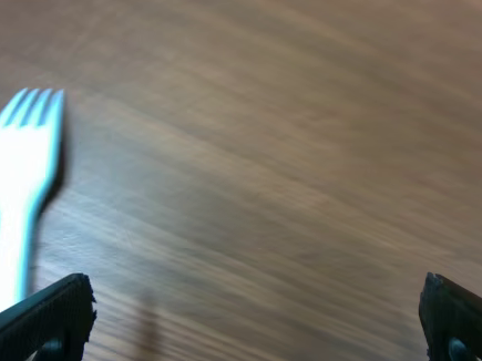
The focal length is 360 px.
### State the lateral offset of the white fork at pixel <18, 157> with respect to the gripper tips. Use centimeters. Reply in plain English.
Should be 9.5 cm to the left.

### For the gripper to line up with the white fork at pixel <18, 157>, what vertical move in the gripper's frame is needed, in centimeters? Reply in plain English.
Estimate: 1.2 cm up.

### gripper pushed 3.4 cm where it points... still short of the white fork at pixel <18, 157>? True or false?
True

